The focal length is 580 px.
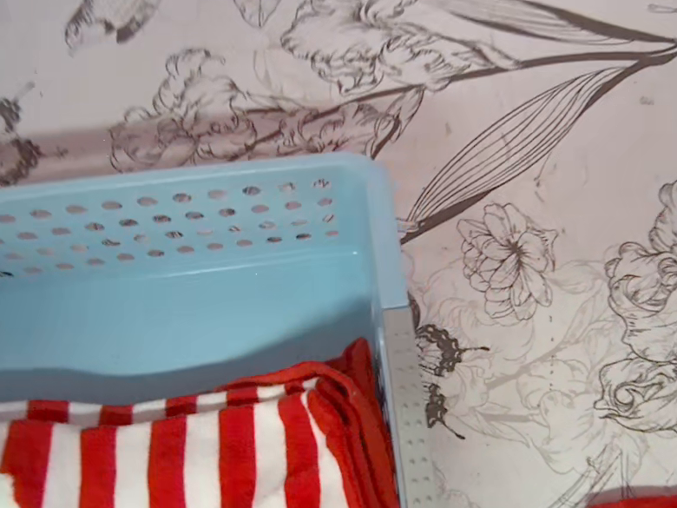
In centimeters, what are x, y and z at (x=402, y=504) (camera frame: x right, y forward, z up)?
(2.5, 21.4, -8.9)

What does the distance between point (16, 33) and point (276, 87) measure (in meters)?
0.162

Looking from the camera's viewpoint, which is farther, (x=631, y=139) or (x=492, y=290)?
(x=631, y=139)

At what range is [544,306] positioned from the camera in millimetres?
305

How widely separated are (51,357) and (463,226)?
22.6 cm

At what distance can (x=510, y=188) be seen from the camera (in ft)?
1.083

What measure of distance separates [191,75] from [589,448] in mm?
300

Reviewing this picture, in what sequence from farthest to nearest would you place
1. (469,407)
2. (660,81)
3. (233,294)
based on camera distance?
(660,81)
(233,294)
(469,407)

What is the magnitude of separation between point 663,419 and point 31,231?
31.5 cm

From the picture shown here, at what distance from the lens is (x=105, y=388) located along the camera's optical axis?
30.8 cm

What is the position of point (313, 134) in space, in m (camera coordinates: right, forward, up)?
(-0.012, 0.353, 0.064)

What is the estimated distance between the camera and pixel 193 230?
0.291 meters

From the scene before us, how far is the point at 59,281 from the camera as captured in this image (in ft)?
1.067

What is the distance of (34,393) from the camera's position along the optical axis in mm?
310

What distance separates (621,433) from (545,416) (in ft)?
0.132

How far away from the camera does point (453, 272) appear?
0.316m

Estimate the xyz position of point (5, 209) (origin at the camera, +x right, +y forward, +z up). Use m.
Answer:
(-0.135, 0.263, 0.015)

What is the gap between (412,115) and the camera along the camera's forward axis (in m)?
0.351

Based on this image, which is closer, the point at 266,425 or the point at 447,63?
the point at 266,425

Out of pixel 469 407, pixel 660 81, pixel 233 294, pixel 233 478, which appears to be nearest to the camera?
pixel 233 478

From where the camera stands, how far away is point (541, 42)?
0.362 m

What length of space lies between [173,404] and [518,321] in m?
0.177
